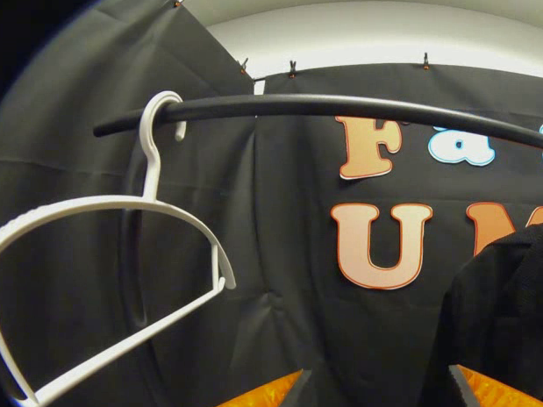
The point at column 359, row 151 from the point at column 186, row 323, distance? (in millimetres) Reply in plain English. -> A straight line from the point at column 359, row 151 to the point at column 186, row 323 would be 850 millimetres long.
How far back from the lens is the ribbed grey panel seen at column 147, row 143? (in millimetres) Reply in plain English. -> I can't answer that: there isn't a ribbed grey panel in the photo.
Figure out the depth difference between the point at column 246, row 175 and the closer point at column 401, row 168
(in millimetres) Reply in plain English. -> The difference in camera distance, the point at column 246, row 175 minus the point at column 401, row 168, is 190 millimetres.
